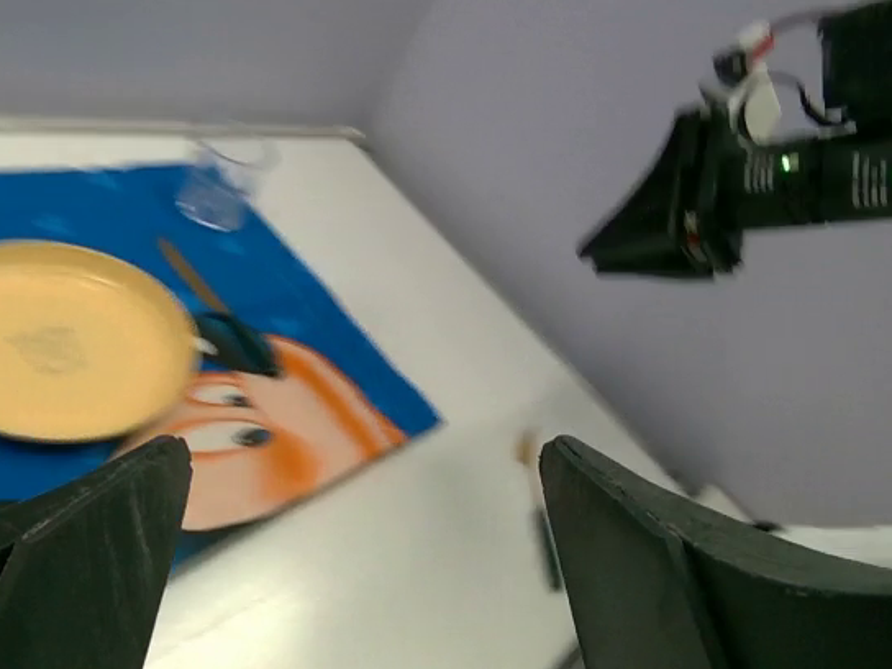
how far ahead of the gripper tips is the plate located at [36, 340] along its axis
Round it.

The forward offset of the plate located at [36, 340] from the gripper's fingertips along the gripper's axis is 24 centimeters.

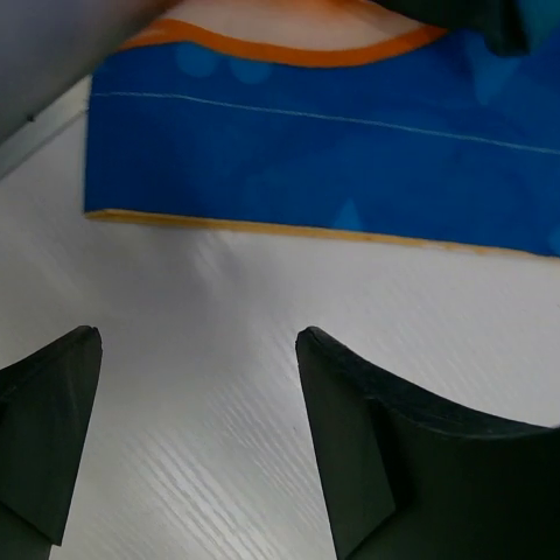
how far ahead of the gripper tips is the orange hem located at [165, 32] along its axis
Round it.

The forward offset of the orange hem located at [165, 32] from the gripper's fingertips along the gripper's axis is 10 centimeters.

